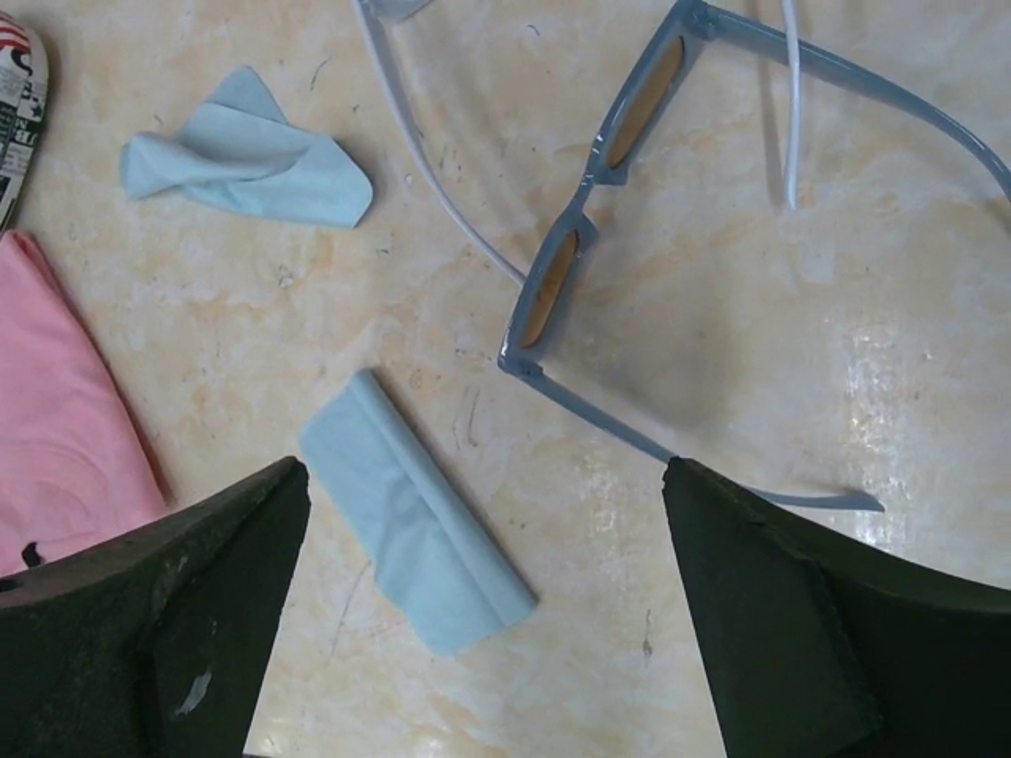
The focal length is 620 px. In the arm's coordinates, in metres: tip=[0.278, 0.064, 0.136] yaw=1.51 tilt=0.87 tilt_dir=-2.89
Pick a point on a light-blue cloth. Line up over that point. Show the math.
Light-blue cloth: at (444, 572)
Where the gripper would land: (591, 418)
Offset right in the image ≈ -0.070 m
Offset up in the image ≈ -0.077 m
Image right, in the arm's axes = (cos(yaw), sin(yaw)) = (cos(1.51), sin(1.51)) = (0.061, 0.998)
Image up, in the arm's axes = (-sin(yaw), cos(yaw)) = (-0.998, 0.061)
Move = offset right × image right + offset up × image up = -0.070 × (0.061, 0.998) + (-0.077) × (-0.998, 0.061) = (0.073, -0.075) m
New position = tip + move = (0.278, 0.064) + (0.073, -0.075) = (0.351, -0.011) m
Distance to move = √(0.073² + (-0.075)²) = 0.105 m
Already lined up (within 0.02 m)? 0.105 ≥ 0.02, so no
